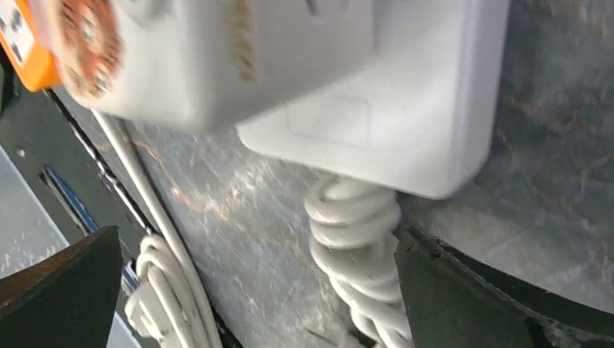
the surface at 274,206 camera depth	214 mm
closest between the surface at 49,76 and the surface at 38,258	the surface at 49,76
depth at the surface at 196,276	271 mm
